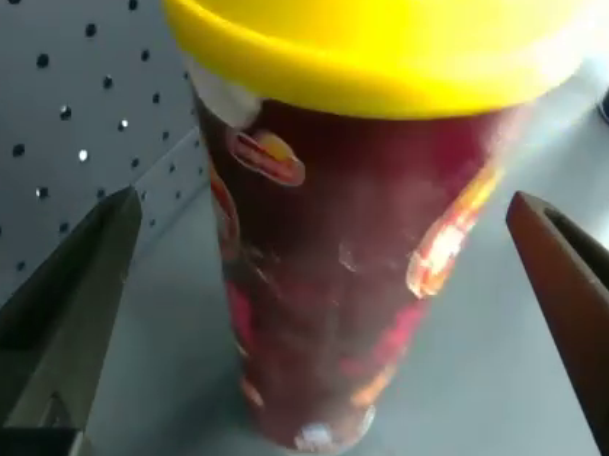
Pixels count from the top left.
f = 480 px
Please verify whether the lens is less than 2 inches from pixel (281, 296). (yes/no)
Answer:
no
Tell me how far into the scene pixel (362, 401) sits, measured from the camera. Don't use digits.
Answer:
seven inches
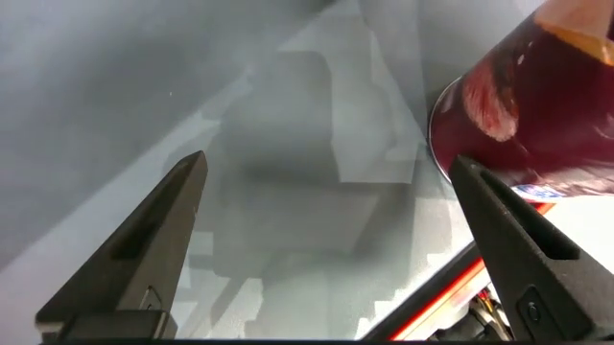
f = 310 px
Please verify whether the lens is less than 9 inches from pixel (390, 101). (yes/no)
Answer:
yes
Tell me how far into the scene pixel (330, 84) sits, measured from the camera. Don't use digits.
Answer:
six inches
